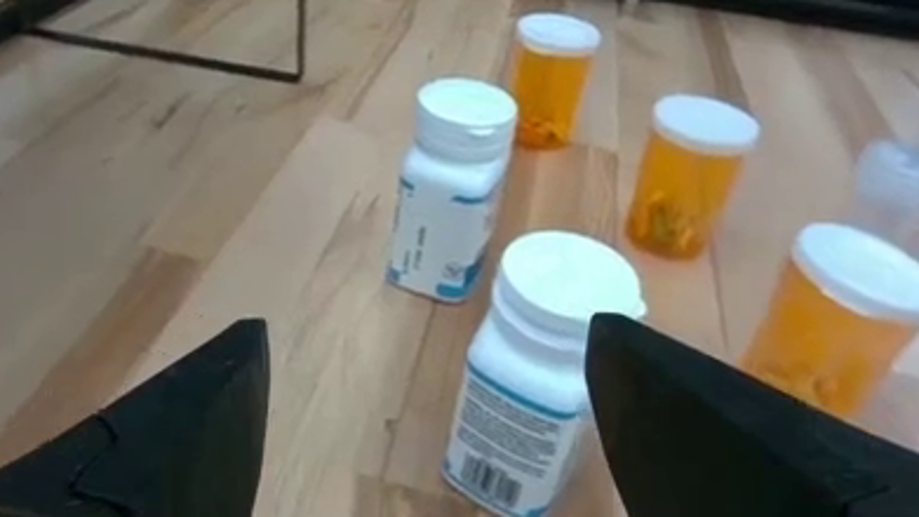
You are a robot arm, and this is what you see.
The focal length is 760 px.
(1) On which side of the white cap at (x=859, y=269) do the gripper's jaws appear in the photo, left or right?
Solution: left
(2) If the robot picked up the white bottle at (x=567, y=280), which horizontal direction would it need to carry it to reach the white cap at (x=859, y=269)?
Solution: right
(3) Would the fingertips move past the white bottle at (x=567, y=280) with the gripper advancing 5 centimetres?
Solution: nope
